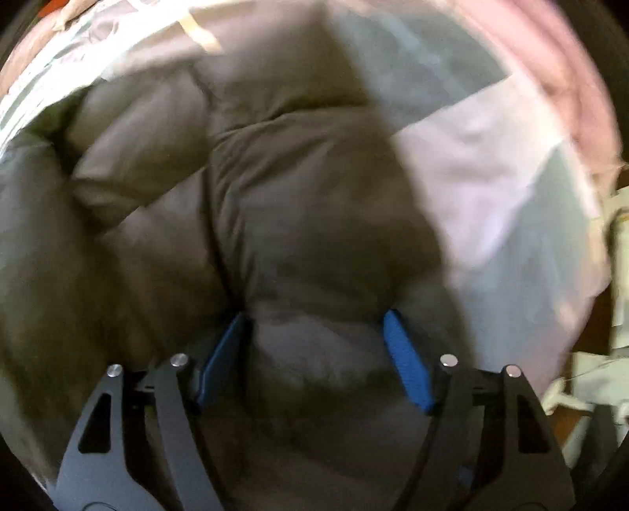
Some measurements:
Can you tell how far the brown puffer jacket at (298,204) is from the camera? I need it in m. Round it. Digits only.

0.11

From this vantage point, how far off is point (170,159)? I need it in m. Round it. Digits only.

0.11

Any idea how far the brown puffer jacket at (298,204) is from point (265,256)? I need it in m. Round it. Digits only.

0.03

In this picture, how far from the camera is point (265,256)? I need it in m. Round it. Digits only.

0.11

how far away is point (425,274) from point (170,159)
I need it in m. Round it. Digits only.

0.16

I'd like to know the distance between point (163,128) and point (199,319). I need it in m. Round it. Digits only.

0.11

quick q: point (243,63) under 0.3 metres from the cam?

Yes.

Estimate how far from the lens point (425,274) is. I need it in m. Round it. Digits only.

0.12

